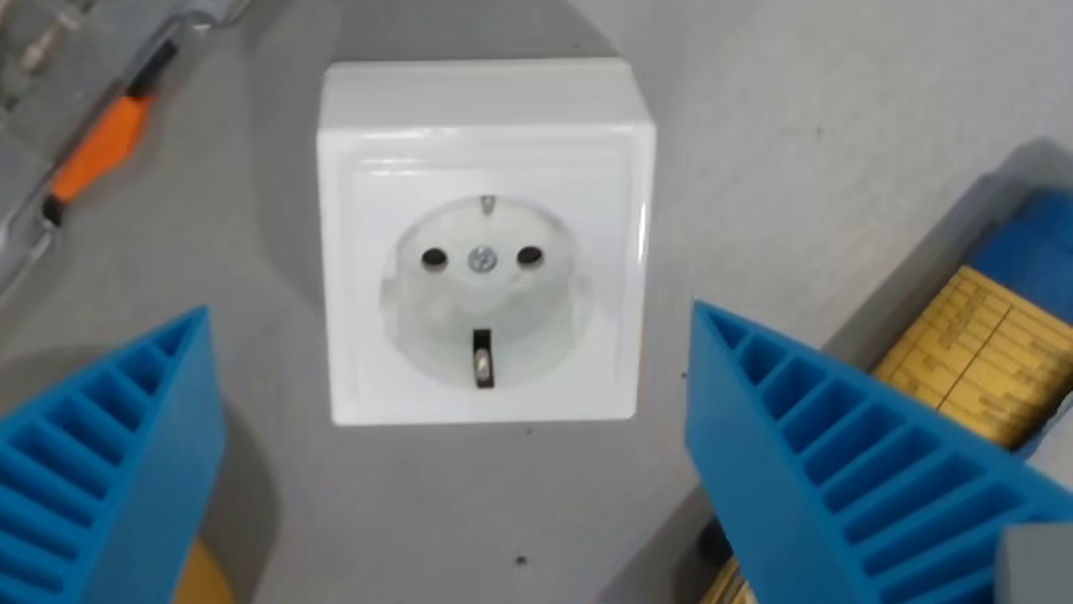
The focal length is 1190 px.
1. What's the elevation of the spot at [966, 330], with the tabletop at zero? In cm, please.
Approximately 2.1 centimeters.
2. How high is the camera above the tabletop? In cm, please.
Approximately 25.1 centimeters.
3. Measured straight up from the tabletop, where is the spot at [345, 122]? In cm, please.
Approximately 4.1 centimeters.
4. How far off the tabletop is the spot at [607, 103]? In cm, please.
Approximately 3.2 centimeters.
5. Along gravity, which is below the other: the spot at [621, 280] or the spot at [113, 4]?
The spot at [113, 4].
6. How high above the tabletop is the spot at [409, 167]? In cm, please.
Approximately 4.8 centimeters.
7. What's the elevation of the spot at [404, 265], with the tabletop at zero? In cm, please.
Approximately 4.0 centimeters.
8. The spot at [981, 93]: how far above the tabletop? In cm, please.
Approximately 0.0 centimeters.
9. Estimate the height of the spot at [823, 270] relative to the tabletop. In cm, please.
Approximately 0.0 centimeters.
